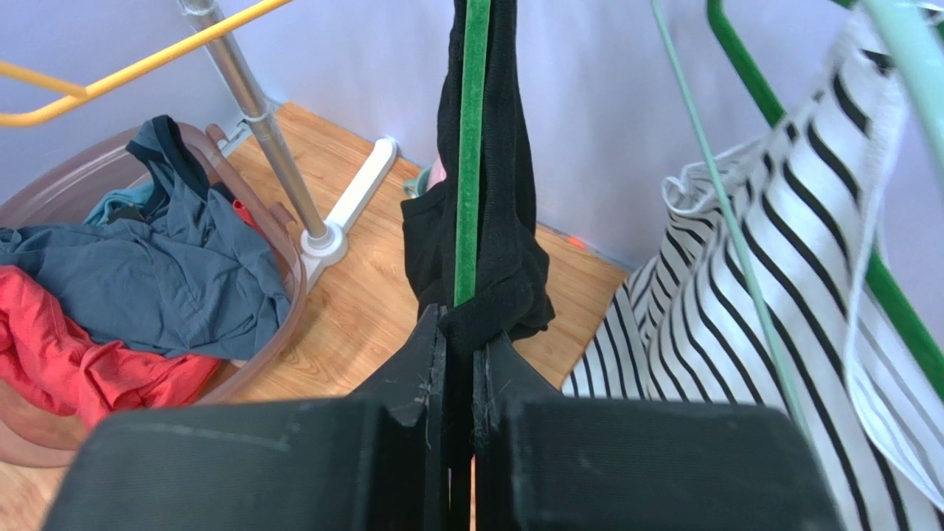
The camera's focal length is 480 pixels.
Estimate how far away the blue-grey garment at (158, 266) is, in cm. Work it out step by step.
True size ≈ 20.9 cm
Edge pixels: (82, 326), (232, 209)
Size in the image = √((232 − 82)² + (326 − 209)²) = 190 px
Distance from the camera = focal length × true size / size in the image = 480 × 20.9 / 190 = 52.8 cm
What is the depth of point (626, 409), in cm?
3.4
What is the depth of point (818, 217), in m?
0.237
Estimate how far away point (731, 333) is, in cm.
30.4
